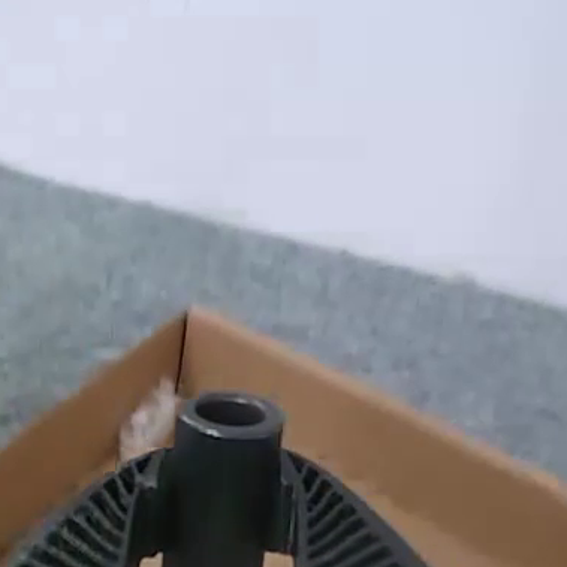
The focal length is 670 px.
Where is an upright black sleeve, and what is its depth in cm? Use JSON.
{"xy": [222, 492], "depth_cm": 11.0}
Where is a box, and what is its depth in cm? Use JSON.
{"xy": [427, 477], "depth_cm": 22.8}
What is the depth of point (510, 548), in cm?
22.1
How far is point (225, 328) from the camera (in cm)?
24.6
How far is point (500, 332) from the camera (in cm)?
35.4
